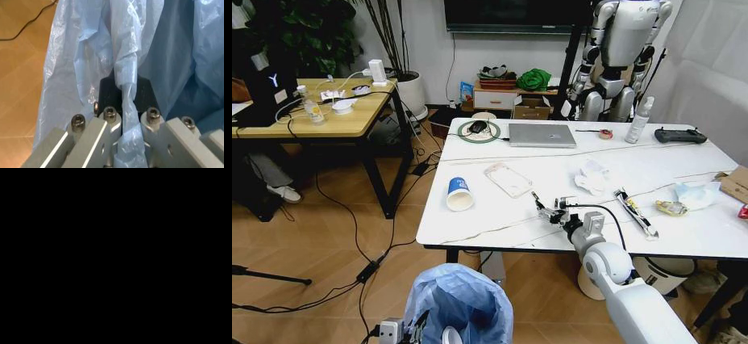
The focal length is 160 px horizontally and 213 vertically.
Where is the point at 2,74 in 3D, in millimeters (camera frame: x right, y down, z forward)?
(-588, -39, 826)

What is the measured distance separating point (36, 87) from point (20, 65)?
5.61 inches

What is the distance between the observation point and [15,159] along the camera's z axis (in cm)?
69.5

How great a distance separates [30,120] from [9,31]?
18.38 inches

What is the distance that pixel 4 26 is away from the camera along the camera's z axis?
3.090 ft

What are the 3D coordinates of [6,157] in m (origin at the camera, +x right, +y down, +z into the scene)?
(-0.463, 0.242, 0.688)

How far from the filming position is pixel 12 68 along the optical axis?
0.854m

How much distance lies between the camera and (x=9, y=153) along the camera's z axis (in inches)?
27.47

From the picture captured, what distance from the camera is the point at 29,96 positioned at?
823 mm

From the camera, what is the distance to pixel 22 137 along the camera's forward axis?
2.422 ft

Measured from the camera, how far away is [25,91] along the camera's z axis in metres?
0.827

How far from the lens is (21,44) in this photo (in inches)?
36.59

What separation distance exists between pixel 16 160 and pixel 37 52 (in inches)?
18.32

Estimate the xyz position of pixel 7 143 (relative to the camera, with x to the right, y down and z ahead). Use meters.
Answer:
(-0.473, 0.201, 0.711)

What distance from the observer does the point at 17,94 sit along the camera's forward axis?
808mm
